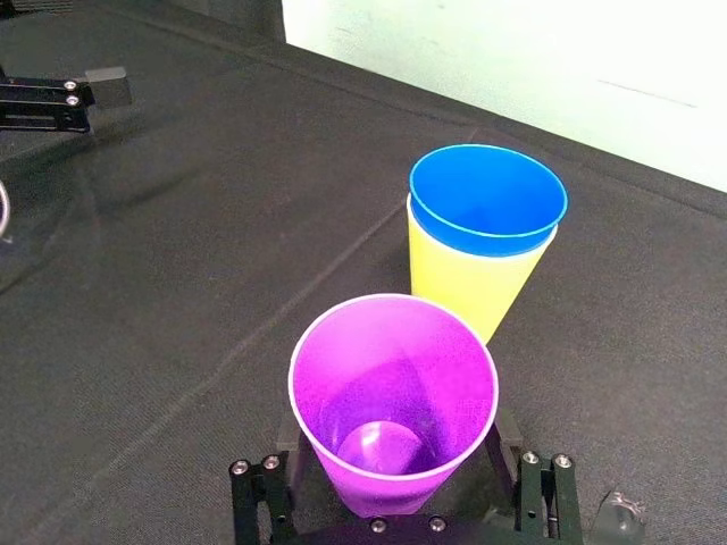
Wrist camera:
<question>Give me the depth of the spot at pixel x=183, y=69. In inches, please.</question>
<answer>Approx. 19 inches.</answer>
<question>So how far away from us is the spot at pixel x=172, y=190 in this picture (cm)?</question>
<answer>Approx. 33 centimeters.</answer>
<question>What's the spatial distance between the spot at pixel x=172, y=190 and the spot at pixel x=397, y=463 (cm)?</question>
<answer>Approx. 25 centimeters.</answer>
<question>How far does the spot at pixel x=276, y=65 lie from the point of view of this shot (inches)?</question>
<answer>Approx. 19 inches.</answer>
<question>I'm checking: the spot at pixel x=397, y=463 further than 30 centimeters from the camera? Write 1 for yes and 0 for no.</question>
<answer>0</answer>
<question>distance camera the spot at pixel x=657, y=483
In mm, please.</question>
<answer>Approx. 194 millimeters.</answer>
